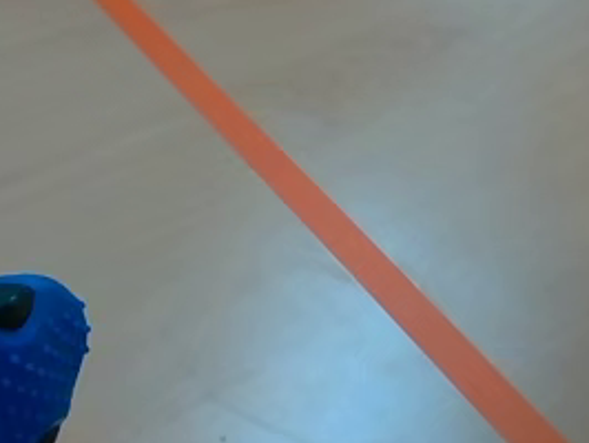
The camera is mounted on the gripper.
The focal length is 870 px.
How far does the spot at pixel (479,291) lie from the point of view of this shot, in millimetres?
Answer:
382 millimetres
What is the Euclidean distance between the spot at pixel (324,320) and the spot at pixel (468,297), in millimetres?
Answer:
64 millimetres
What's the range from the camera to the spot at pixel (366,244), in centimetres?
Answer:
40.1 centimetres
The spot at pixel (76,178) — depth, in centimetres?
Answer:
43.4 centimetres
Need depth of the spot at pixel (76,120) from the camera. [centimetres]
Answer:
46.1 centimetres
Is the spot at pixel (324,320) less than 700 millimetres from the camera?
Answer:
yes
